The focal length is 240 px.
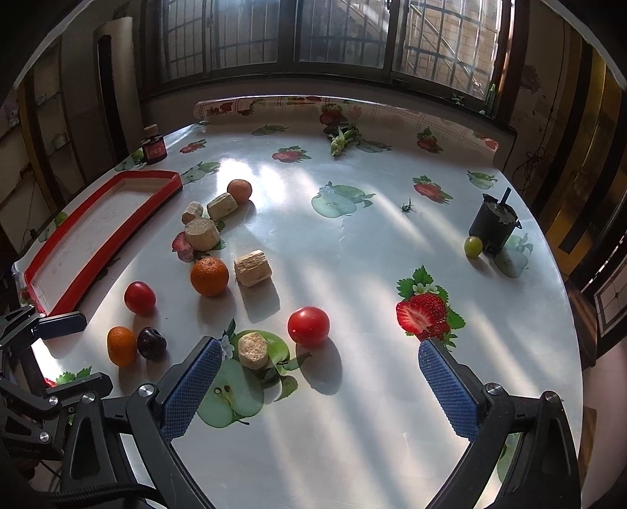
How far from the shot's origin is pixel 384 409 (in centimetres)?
15.4

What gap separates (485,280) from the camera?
0.795 feet

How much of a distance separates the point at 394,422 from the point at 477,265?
0.217 meters

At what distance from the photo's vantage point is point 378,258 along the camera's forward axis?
255 millimetres

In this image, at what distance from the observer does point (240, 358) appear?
0.538 ft

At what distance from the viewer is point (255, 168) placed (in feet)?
1.253

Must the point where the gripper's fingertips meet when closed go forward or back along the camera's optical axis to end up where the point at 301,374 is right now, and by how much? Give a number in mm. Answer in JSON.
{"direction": "forward", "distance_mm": 42}

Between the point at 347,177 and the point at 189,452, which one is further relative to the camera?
the point at 347,177

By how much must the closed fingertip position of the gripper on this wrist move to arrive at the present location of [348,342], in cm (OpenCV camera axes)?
(2.3, 2.3, 6.2)

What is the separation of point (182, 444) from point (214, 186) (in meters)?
0.346

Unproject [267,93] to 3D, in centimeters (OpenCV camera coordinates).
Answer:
(-32.3, -108.7, 117.4)

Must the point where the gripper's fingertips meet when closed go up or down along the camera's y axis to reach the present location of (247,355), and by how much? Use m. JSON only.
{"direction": "down", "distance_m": 0.026}

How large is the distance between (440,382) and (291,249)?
0.670 ft

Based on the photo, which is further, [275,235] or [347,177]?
[347,177]

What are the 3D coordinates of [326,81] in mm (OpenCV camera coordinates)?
(38, -1046, 1038)

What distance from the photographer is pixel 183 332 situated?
18.4 cm

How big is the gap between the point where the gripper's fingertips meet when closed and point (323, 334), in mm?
46

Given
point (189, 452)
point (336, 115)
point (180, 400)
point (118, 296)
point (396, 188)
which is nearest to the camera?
point (180, 400)

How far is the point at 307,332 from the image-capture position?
17.0 centimetres

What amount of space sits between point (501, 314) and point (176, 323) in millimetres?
335

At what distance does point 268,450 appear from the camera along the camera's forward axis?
0.427ft

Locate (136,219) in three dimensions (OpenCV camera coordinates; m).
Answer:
(-0.249, -0.069, 0.254)

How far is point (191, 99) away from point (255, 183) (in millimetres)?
1711

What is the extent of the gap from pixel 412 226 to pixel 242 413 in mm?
283

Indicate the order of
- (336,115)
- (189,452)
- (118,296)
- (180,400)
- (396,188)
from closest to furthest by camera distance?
1. (180,400)
2. (189,452)
3. (118,296)
4. (396,188)
5. (336,115)

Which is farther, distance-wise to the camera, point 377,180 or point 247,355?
point 377,180

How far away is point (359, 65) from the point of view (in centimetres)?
99.3
